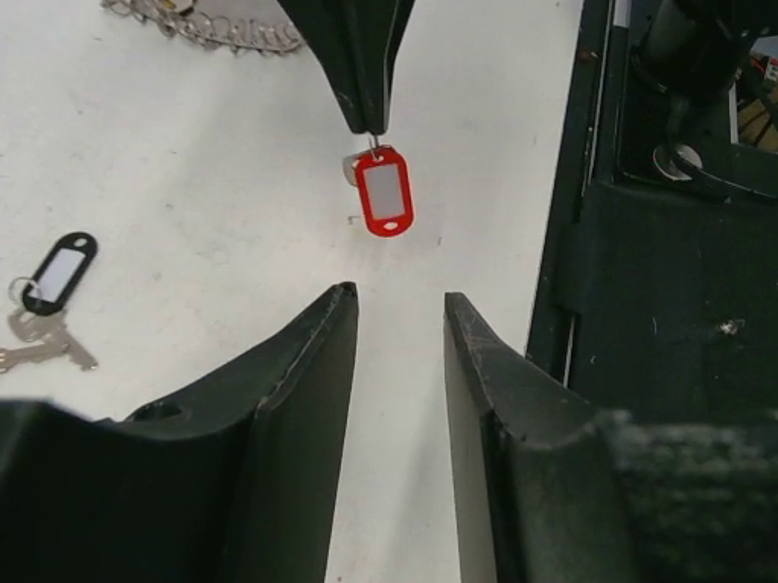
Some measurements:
Give your best guess for how wide the red-tagged key is.
A. 3.6 centimeters
B. 2.1 centimeters
B. 2.1 centimeters
